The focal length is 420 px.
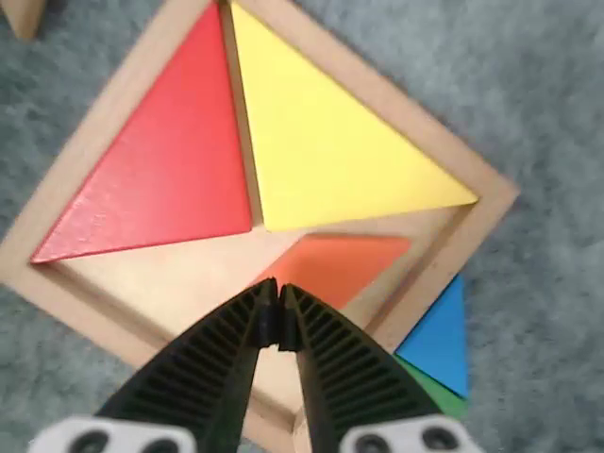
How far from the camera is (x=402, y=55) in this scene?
139 mm

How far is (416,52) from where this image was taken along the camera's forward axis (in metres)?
0.139

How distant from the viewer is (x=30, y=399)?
148 millimetres

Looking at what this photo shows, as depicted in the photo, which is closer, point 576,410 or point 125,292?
point 125,292

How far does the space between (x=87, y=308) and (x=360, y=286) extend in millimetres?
89

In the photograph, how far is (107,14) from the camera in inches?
5.17

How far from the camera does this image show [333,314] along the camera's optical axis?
4.27 inches

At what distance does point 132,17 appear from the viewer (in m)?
0.132

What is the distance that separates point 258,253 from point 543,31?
0.119 metres

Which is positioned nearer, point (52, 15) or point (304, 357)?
point (304, 357)

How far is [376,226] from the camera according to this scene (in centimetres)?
14.4

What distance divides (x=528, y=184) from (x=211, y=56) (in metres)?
0.112

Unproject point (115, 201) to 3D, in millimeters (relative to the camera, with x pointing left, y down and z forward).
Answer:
(60, -8, 131)

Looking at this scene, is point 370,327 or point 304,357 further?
point 370,327

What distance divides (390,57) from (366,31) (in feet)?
0.036

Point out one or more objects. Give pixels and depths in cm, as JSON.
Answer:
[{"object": "red triangle", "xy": [161, 169], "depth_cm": 13.0}]

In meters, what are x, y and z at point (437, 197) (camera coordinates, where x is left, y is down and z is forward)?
(-0.040, -0.009, 0.136)

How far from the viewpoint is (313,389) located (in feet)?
0.294
